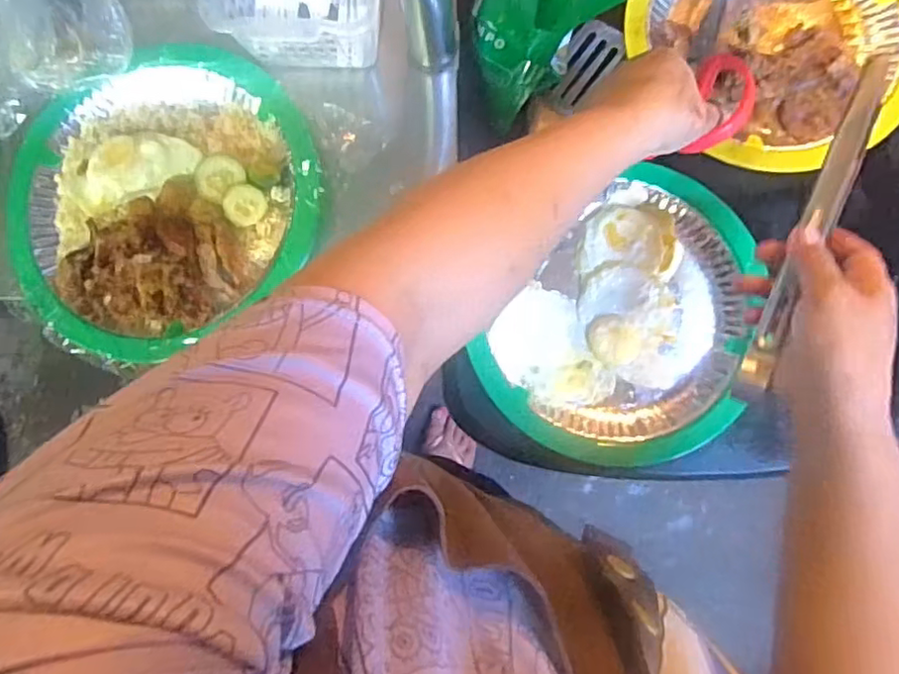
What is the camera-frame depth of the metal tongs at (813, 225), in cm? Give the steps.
Opposite edges: (888, 58), (748, 387)
True size parallel to the image plane: about 24.0 cm
Apparent size = sqrt((888 - 748)^2 + (387 - 58)^2) = 358 px
Focal length: about 610 px
Distance = focal length * true size / apparent size = 610 * 24.0 / 358 = 40.9 cm
